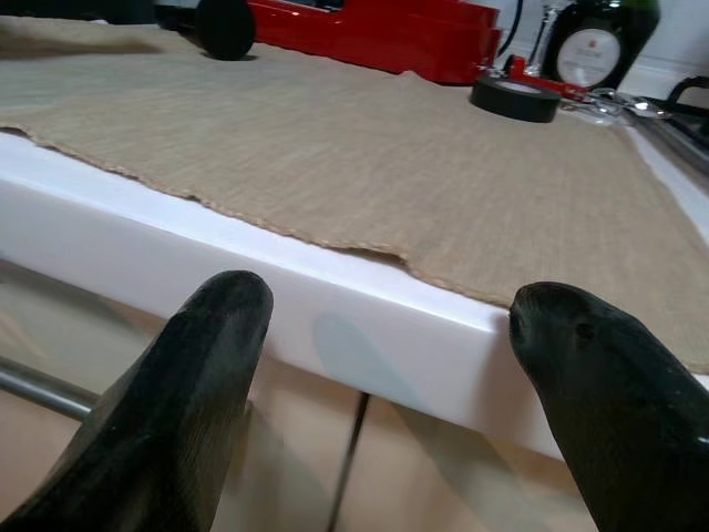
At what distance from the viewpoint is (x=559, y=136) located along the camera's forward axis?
0.300m

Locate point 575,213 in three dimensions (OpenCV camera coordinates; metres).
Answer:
(0.091, -0.020, 0.182)

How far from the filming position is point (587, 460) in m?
0.074

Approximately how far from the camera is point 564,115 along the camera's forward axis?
0.371m

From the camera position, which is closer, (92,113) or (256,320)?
(256,320)

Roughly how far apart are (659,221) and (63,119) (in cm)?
25.0

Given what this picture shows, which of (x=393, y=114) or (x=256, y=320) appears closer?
(x=256, y=320)

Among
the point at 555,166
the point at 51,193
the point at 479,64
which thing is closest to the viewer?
the point at 51,193

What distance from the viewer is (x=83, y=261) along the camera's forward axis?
13.6cm

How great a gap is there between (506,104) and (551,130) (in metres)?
0.042

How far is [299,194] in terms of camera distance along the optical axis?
0.153 m

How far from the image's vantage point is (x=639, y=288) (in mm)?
136

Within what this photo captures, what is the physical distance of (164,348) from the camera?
67 millimetres

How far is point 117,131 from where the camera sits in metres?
0.175

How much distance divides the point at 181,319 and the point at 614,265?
0.446ft

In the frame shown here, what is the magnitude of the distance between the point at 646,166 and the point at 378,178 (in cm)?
18.7

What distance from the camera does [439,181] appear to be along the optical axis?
18.8cm

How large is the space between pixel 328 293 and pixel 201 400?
56 millimetres

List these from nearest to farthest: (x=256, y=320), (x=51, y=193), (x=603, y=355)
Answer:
(x=603, y=355)
(x=256, y=320)
(x=51, y=193)

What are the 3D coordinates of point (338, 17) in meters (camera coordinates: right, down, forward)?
(-0.015, -0.228, 0.415)

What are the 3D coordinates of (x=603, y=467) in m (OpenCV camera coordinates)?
(0.039, 0.032, 0.069)

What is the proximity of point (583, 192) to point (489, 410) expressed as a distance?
13.5 cm

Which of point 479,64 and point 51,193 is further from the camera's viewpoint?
point 479,64
